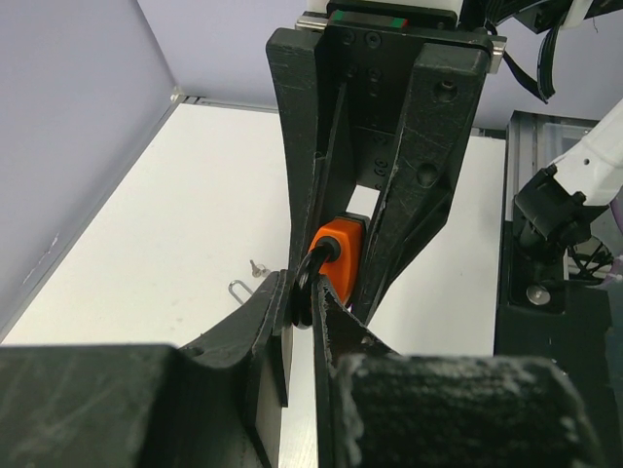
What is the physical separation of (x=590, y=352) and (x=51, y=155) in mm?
860

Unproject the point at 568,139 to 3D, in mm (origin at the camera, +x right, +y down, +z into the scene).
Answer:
(452, -174, 673)

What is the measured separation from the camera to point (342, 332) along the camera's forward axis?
86 millimetres

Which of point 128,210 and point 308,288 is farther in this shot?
point 128,210

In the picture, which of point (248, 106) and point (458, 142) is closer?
point (458, 142)

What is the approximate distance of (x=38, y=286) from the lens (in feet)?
2.021

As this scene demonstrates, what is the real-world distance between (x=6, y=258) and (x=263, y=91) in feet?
1.887

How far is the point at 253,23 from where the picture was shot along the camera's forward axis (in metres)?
0.714

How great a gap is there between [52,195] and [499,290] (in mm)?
740

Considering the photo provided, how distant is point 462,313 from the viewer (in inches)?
20.70

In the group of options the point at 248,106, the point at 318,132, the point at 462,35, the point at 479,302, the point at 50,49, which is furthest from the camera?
the point at 248,106

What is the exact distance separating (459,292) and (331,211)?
42.6cm

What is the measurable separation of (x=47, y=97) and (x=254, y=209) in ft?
1.239

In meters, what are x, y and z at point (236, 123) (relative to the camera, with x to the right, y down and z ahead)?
(-0.164, -0.235, 0.782)

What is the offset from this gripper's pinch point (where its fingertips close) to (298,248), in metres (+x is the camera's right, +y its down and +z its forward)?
(-0.003, -0.011, 0.027)

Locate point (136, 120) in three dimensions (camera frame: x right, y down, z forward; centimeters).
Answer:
(-38.0, -24.9, 80.3)

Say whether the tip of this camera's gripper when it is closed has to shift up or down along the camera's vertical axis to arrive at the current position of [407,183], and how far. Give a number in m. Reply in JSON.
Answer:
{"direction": "up", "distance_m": 0.037}

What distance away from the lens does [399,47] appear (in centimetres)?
13.1

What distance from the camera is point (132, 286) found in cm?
59.9

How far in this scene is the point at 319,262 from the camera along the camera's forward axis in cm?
15.0

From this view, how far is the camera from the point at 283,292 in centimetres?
11.6

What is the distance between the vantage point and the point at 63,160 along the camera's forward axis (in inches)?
25.95

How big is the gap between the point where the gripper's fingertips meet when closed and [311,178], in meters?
0.043

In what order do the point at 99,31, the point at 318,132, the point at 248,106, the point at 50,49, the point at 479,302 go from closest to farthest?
1. the point at 318,132
2. the point at 479,302
3. the point at 50,49
4. the point at 99,31
5. the point at 248,106

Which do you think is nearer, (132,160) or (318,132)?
(318,132)

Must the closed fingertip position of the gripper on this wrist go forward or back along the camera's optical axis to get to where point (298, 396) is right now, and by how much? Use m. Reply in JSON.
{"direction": "back", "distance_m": 0.100}

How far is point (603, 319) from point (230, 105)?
0.778m
